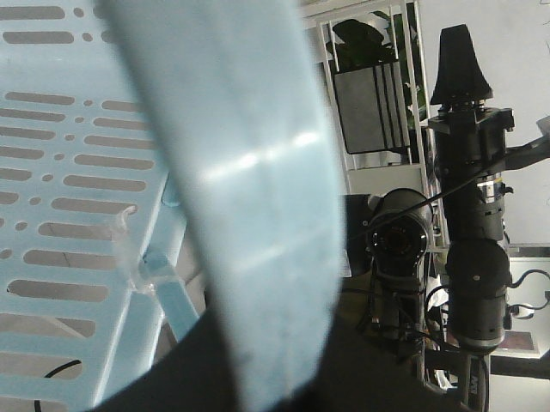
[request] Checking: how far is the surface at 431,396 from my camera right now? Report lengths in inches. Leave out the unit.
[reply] 2.6
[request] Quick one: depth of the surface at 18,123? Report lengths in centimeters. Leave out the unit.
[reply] 29.7
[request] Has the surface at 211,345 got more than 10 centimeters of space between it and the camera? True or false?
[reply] False
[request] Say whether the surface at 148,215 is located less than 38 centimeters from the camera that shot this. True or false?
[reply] True
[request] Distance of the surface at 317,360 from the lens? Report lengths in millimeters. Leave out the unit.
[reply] 69
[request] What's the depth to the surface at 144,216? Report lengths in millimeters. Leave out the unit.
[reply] 252
